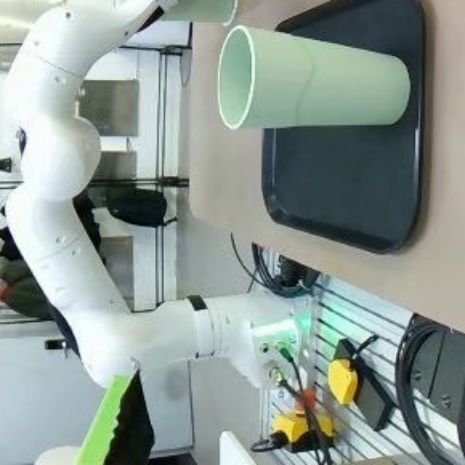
distance from camera to the black tray: 63.8 cm
the pale mint-green plastic cup near column 281, row 80 est. width: 7.3 cm
the pale mint-green plastic cup near column 281, row 80 long side: 17.1 cm
the pale mint-green plastic cup near column 281, row 80 depth: 44.8 cm
direct distance the pale mint-green plastic cup near column 281, row 80–the black tray near column 339, row 183: 21.0 cm
